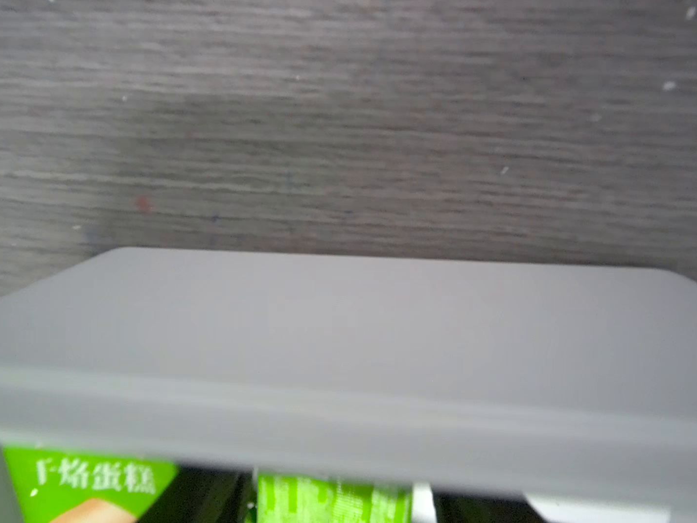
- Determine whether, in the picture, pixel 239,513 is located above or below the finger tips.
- Pixel 239,513 appears below the finger tips in the picture.
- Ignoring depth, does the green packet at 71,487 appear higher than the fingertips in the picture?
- No.
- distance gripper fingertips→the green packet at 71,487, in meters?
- Close to 0.068 meters.
